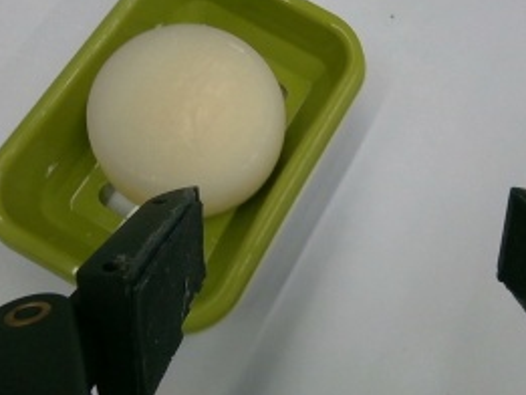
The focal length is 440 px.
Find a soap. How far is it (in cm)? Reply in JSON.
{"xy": [184, 132], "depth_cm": 14.1}
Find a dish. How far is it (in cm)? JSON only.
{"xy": [331, 57], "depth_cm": 17.8}
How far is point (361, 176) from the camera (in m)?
0.192
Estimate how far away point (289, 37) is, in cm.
18.5
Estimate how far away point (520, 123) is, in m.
0.207
